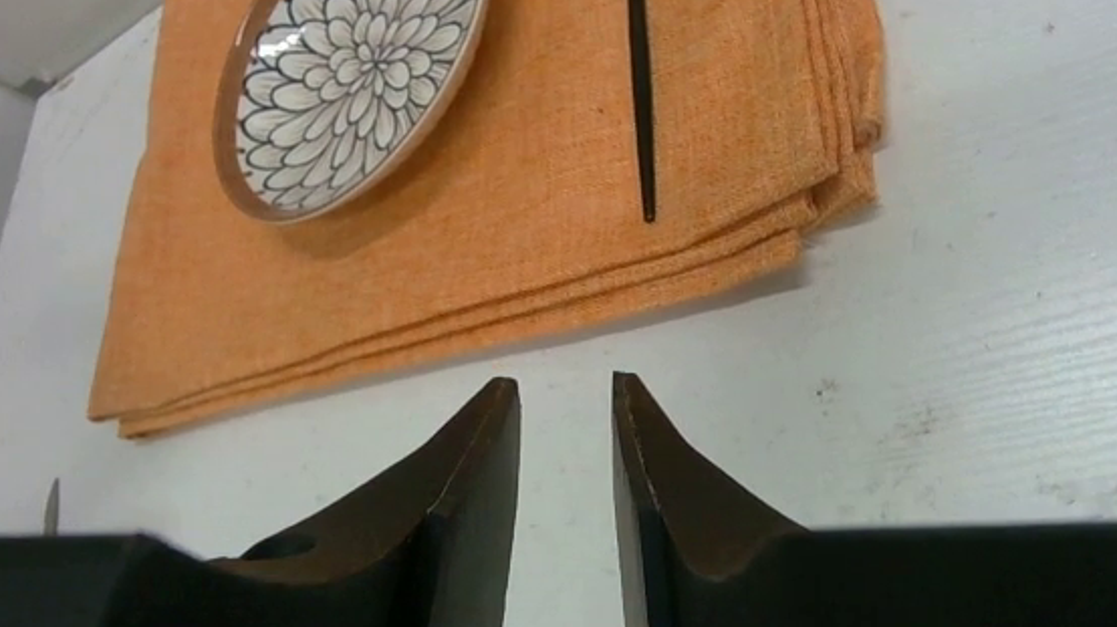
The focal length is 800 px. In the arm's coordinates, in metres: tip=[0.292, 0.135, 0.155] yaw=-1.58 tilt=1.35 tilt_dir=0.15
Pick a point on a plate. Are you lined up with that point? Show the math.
Plate: at (353, 51)
Where the gripper would land if it went straight down: (816, 494)
Error right in the image: about -0.222 m
Error up in the image: about 0.263 m
Image right, in the arm's axes = (cos(yaw), sin(yaw)) = (cos(-1.58), sin(-1.58)) = (-0.009, -1.000)
Image up, in the arm's axes = (-sin(yaw), cos(yaw)) = (1.000, -0.009)
Move = error right * image right + error up * image up = -0.222 * (-0.009, -1.000) + 0.263 * (1.000, -0.009) = (0.265, 0.220) m
Goal = tip + move = (0.292, 0.135) + (0.265, 0.220) = (0.557, 0.355) m
Length of the move = sqrt(0.265^2 + 0.220^2) = 0.344 m
Lined up (within 0.02 m)? 0.344 >= 0.02, so no
